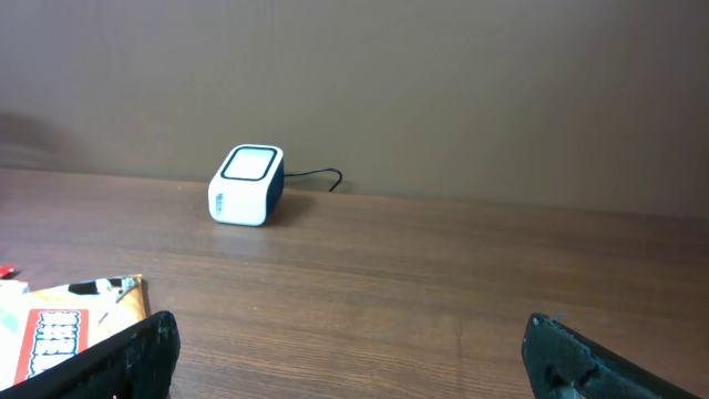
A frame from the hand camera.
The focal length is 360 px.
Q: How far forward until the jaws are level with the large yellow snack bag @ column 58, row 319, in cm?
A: Approximately 15.6 cm
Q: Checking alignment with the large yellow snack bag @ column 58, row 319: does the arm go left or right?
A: Left
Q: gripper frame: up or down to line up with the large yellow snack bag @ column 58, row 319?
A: Down
